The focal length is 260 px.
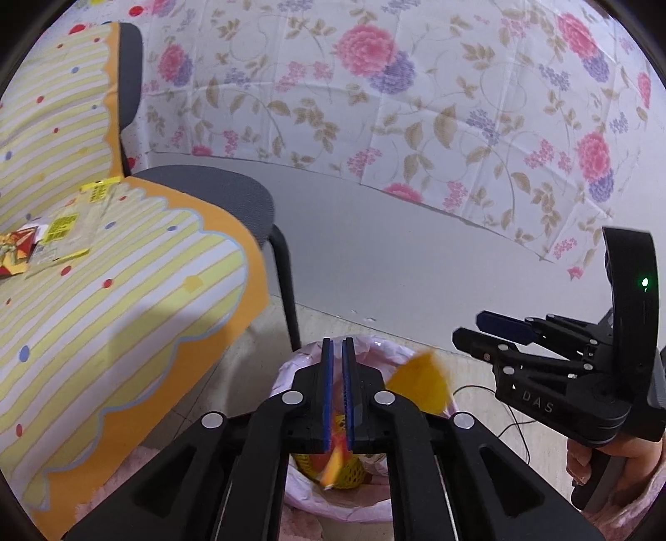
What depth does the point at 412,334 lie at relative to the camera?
2.337 ft

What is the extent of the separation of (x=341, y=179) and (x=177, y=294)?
419mm

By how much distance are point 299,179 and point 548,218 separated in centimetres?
54.6

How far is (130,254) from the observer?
0.164 metres

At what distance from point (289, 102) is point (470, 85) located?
342mm

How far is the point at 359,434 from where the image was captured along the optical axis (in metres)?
0.065

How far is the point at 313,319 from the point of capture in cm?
74.2

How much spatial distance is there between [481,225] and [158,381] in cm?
56.0

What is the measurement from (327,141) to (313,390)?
0.478 meters

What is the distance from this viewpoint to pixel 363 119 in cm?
39.9

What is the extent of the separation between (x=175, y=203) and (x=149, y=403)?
0.198 m

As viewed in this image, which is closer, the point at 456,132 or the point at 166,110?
the point at 456,132

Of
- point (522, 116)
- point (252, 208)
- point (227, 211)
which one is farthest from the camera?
point (522, 116)

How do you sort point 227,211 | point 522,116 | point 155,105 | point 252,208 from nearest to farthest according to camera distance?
point 227,211 → point 252,208 → point 522,116 → point 155,105

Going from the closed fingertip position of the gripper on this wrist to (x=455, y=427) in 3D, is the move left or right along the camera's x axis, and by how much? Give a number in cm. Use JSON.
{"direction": "right", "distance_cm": 3.6}

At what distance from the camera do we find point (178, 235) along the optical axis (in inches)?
7.41

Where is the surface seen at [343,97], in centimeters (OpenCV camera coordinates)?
(1.5, -33.9, 37.9)

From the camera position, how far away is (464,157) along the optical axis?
1.267 ft

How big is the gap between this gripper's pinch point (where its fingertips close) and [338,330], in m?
0.607

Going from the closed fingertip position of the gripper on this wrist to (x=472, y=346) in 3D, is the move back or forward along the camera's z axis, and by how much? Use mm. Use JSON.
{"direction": "forward", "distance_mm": 26}

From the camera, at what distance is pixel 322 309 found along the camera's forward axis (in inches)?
29.74

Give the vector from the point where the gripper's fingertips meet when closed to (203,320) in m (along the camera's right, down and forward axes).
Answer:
(-0.095, -0.008, 0.036)

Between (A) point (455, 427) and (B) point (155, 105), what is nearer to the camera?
(A) point (455, 427)

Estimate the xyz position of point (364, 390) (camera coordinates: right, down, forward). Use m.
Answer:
(0.010, 0.038, 0.084)

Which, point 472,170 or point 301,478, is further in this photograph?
point 472,170

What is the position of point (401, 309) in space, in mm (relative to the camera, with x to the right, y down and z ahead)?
(176, 70, 663)

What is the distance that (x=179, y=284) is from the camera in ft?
0.515
